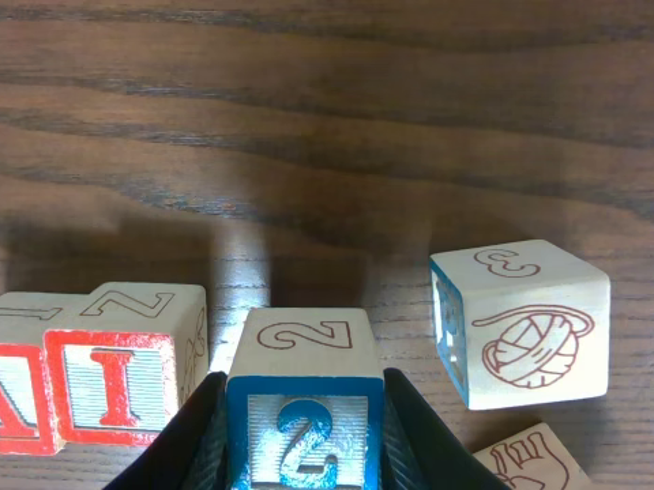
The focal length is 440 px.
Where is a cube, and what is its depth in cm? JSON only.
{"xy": [521, 294], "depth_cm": 9.1}
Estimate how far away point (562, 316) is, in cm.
9.2
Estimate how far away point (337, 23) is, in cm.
10.6
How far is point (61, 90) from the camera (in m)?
0.112
